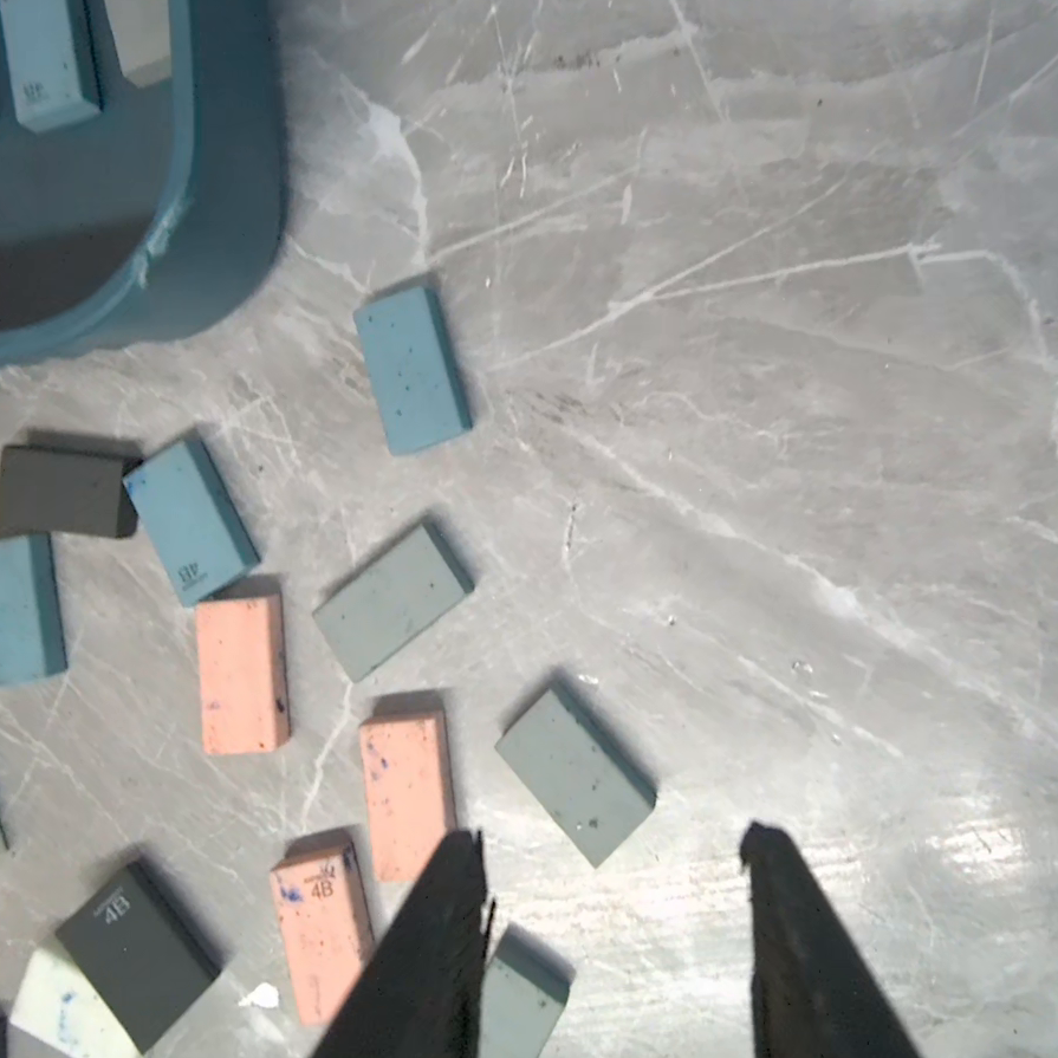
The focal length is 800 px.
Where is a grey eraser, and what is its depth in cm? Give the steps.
Position in the image: (573, 772)
Edge pixels: (538, 801), (616, 736)
Span in the image = √((616 − 538)² + (801 − 736)²) = 102 px
True span ≈ 2.9 cm
Depth = focal length × true span ÷ span in the image = 800 × 2.9 ÷ 102 = 22.7 cm
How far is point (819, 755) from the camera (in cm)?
23.5
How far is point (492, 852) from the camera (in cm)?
24.6
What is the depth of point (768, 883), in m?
0.082
